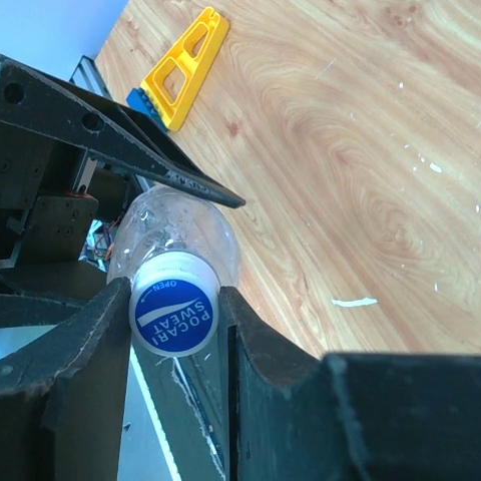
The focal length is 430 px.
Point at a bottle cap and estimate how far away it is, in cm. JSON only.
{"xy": [174, 281], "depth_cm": 13.3}
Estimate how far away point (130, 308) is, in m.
0.134
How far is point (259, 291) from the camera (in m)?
0.372
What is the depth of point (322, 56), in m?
0.364
